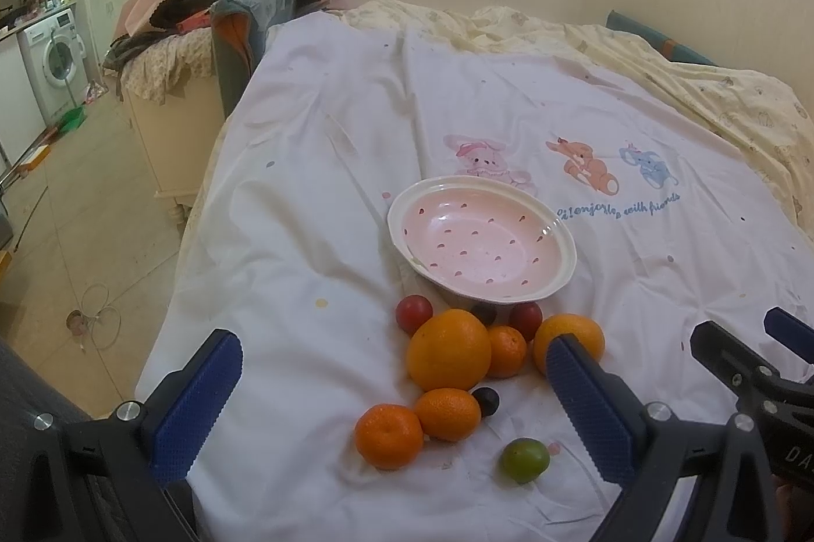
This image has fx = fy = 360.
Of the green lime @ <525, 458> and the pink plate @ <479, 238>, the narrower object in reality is the green lime.
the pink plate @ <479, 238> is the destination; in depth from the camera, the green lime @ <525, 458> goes farther
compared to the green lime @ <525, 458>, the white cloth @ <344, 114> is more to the left in this shot.
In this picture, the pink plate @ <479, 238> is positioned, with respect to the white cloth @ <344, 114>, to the right.
